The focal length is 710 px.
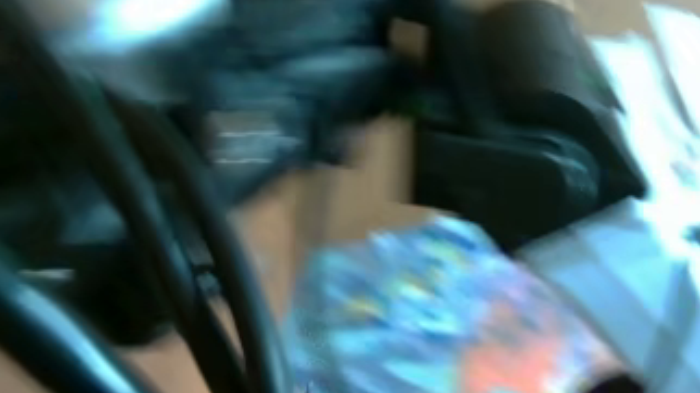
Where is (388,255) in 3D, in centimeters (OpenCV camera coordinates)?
(5.5, 8.9, 106.9)

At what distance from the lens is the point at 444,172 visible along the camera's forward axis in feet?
0.735

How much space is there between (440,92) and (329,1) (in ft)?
0.154

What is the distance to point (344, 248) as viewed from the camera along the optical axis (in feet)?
3.498

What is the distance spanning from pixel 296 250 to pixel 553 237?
0.783 meters

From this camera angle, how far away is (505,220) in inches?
9.42

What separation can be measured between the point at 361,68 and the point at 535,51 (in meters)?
0.056

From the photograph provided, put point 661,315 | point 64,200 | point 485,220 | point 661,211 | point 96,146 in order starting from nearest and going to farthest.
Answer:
1. point 96,146
2. point 64,200
3. point 485,220
4. point 661,211
5. point 661,315

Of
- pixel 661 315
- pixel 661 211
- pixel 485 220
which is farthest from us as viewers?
pixel 661 315

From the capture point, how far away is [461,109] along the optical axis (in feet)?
0.715

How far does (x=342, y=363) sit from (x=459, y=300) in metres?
0.238

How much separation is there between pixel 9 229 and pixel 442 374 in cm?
109.5

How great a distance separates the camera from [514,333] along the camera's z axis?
112.8 centimetres

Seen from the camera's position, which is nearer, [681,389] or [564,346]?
[681,389]

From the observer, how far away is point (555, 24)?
24.8 cm

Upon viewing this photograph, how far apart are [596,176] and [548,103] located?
34mm

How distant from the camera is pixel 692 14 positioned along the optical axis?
834mm

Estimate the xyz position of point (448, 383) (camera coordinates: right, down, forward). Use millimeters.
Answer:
(164, 314, 1193)

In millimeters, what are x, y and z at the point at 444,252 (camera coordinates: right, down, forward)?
(138, 84, 1060)

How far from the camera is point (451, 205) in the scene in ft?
0.766

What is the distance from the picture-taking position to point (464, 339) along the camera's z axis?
114.4cm

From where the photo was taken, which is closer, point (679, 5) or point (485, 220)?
point (485, 220)

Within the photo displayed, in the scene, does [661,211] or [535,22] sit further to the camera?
[661,211]
